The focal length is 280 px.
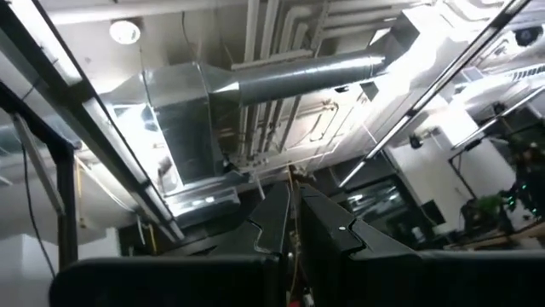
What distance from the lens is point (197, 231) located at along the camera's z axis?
3.670 meters

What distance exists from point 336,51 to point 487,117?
9.652ft

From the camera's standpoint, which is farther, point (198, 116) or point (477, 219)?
point (477, 219)

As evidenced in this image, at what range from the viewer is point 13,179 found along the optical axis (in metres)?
2.048

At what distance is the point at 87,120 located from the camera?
3.944ft

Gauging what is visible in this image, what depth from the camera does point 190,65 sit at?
5.783 ft

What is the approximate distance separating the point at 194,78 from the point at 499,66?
338.4cm

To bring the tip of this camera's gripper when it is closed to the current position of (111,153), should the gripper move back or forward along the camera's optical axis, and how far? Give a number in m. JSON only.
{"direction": "forward", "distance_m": 1.357}

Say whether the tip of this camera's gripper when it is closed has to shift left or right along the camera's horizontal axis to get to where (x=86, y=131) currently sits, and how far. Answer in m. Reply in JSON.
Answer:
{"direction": "left", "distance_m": 0.859}

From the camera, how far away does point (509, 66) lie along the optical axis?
3100 millimetres

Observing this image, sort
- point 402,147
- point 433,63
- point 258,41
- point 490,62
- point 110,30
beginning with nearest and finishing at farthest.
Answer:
1. point 110,30
2. point 258,41
3. point 433,63
4. point 490,62
5. point 402,147

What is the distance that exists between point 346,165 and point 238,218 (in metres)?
1.780

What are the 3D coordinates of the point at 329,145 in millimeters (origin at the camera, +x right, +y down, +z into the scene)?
(726, -82, 3416)

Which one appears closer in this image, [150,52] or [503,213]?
[150,52]

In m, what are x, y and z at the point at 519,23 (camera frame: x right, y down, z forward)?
(2.365, -1.223, 2.613)

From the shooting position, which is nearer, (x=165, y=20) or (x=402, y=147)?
(x=165, y=20)

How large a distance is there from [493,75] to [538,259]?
3975 mm

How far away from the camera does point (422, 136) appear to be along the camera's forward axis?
13.101 ft

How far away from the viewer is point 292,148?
308.5 cm

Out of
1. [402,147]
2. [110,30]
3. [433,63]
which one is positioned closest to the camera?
[110,30]

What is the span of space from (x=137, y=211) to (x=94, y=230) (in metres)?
0.459

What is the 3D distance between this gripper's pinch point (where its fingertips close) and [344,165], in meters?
4.260

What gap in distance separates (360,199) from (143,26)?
3.673 metres

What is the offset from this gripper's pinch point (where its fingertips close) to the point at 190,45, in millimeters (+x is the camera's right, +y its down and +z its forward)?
(-478, -633, 1485)

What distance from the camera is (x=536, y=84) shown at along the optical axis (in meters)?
3.442

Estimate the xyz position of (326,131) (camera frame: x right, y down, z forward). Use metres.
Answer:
(0.624, -0.227, 3.114)

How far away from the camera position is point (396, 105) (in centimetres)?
308.5
